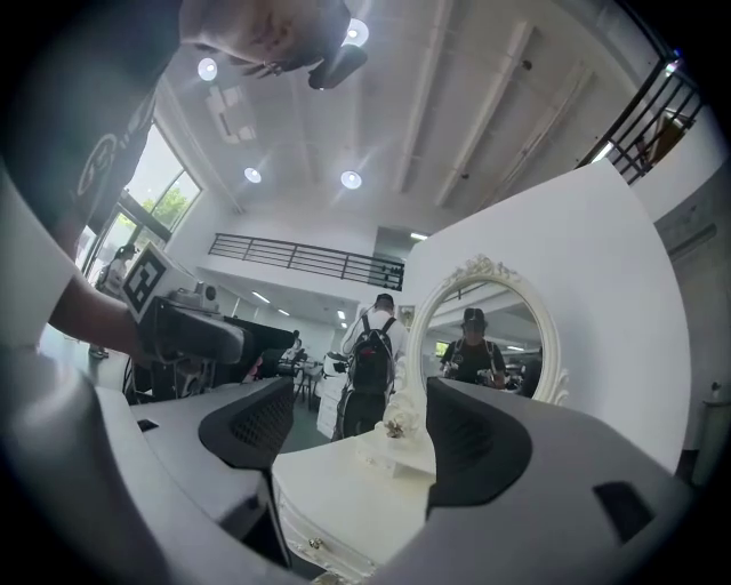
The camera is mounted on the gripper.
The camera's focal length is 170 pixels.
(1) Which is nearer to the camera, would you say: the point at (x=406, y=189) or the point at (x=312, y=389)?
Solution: It looks like the point at (x=312, y=389) is nearer.
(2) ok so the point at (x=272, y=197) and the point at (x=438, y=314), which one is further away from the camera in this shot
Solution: I'd go with the point at (x=272, y=197).
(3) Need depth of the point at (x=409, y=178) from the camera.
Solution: Somewhere near 4.53 meters.
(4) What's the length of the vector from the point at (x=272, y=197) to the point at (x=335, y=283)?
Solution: They're about 4.04 meters apart.
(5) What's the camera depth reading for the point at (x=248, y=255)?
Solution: Looks like 4.38 meters.
